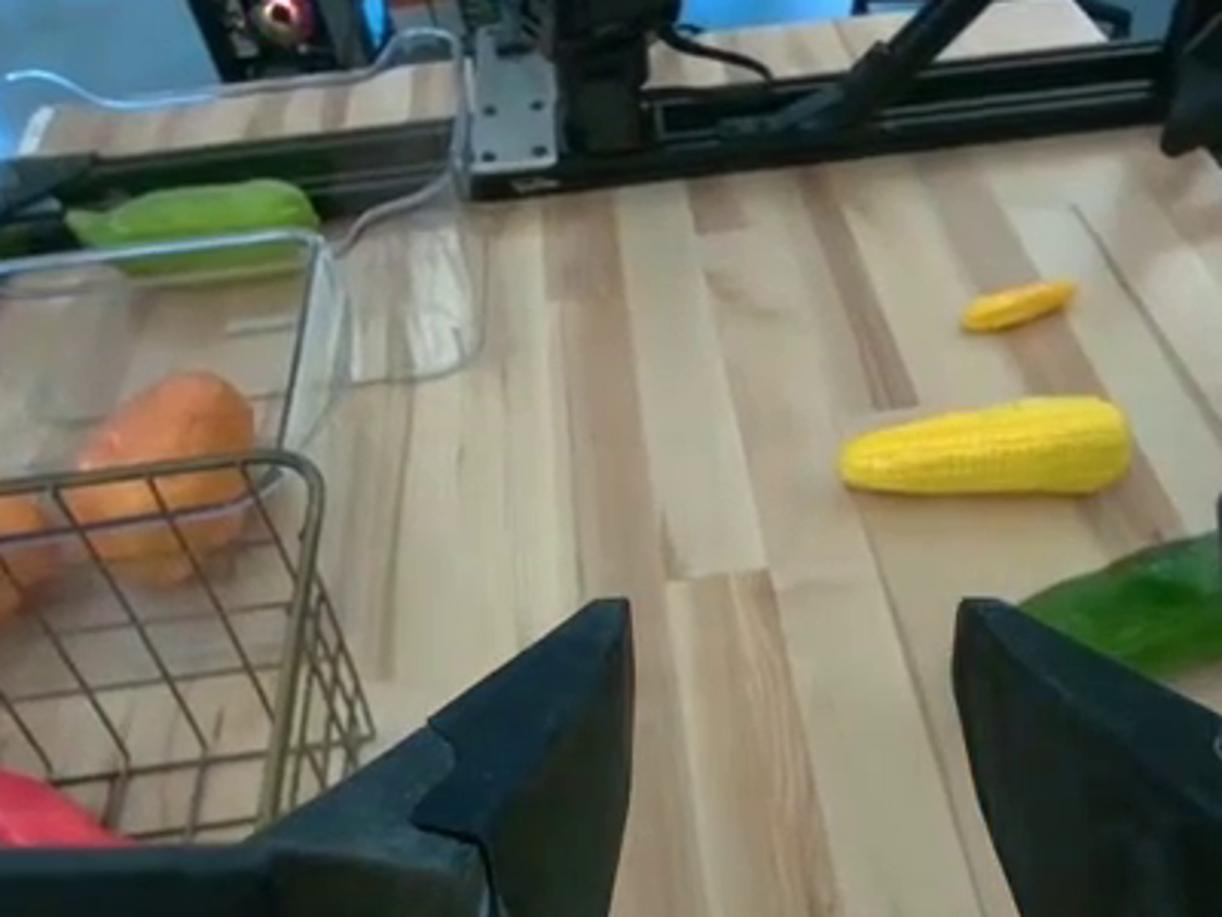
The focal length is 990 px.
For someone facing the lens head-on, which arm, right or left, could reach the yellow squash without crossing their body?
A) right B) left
B)

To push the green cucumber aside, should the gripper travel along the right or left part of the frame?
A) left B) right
B)

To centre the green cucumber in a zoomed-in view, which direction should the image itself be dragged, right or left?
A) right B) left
B)

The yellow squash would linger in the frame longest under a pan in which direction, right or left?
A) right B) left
A)

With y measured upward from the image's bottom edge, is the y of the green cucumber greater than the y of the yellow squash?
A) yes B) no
B)

